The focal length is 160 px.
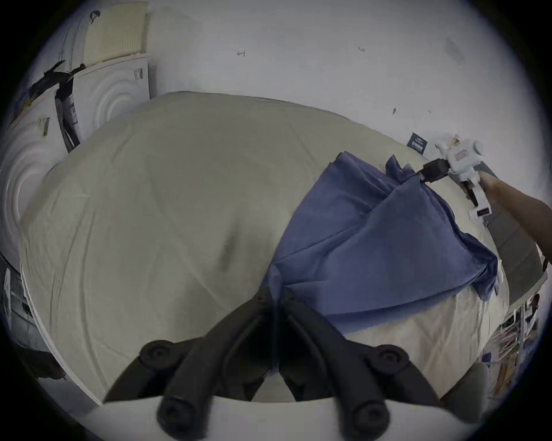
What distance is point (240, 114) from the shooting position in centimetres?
41.8

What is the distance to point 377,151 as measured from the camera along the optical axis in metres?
0.457

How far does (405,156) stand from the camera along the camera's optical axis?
0.566m

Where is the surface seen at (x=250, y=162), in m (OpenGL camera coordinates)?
(-0.042, 0.095, -0.250)

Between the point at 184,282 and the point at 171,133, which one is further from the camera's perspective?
the point at 171,133

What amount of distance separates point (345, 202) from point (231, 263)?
0.578ft

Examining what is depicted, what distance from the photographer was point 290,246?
16.7 centimetres

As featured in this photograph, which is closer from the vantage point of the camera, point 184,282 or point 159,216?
point 184,282

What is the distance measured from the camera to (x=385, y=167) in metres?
0.361

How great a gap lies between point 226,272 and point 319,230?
112mm

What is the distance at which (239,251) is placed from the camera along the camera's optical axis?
15.6 centimetres

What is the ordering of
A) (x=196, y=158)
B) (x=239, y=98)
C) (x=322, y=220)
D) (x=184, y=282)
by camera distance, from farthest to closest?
(x=239, y=98), (x=196, y=158), (x=322, y=220), (x=184, y=282)

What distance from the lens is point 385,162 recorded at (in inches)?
15.86

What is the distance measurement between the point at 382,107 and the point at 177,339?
4.075 feet

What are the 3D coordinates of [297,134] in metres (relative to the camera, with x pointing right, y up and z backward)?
(0.053, 0.220, -0.372)

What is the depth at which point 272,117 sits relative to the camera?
1.447ft

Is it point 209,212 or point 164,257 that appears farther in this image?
point 209,212

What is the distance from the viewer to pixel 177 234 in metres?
0.153

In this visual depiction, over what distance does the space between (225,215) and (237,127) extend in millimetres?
274

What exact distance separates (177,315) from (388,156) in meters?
0.666

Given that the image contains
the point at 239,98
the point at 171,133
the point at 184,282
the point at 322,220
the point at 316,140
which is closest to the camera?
the point at 184,282

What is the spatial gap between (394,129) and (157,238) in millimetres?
1271

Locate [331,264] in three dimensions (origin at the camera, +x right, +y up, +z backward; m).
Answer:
(0.059, -0.046, -0.164)
